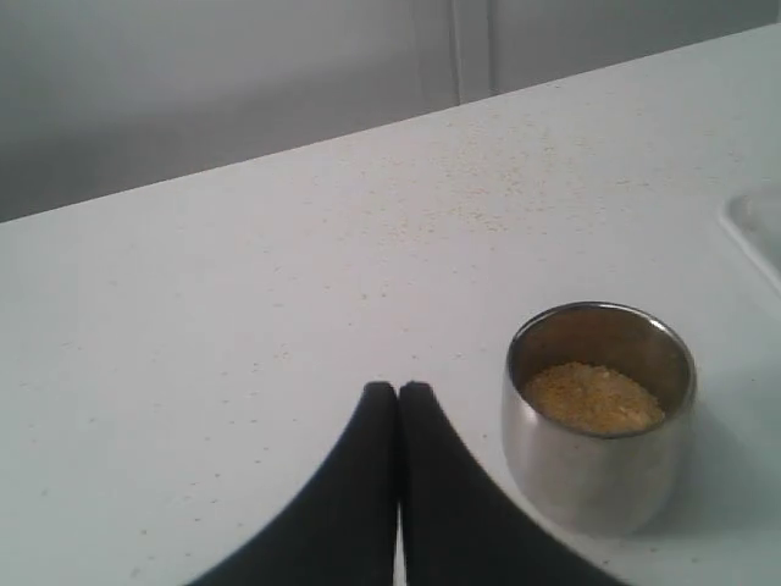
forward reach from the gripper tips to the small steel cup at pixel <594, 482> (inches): 3
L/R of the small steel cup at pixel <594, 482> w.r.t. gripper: right
